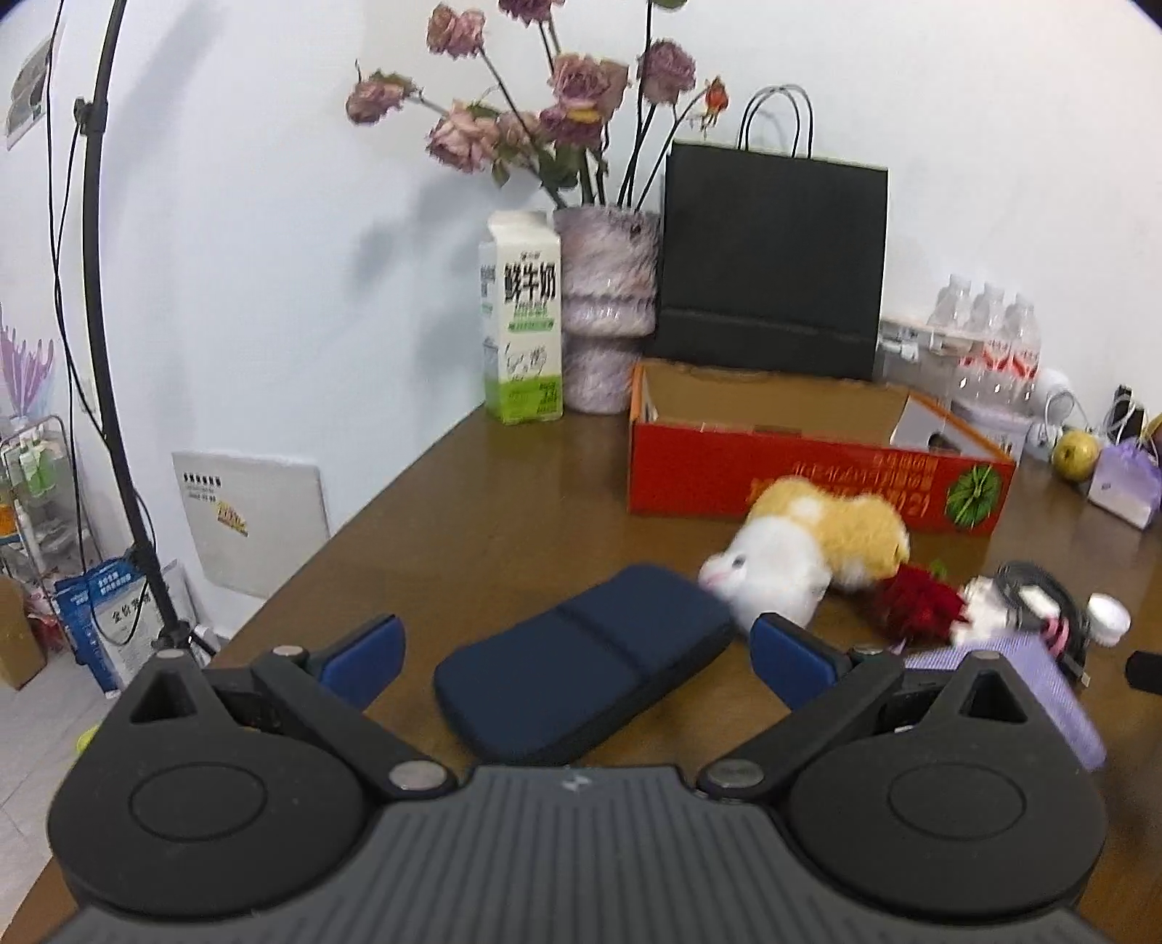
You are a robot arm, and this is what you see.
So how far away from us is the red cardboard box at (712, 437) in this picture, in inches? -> 14.3 inches.
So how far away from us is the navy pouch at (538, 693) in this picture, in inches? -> 7.9 inches.
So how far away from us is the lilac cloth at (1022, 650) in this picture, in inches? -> 8.3 inches.
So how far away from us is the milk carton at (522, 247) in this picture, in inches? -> 20.5 inches.
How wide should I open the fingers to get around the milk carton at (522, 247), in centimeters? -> 8.3 centimeters.
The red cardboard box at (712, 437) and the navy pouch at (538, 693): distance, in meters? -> 0.225 meters.
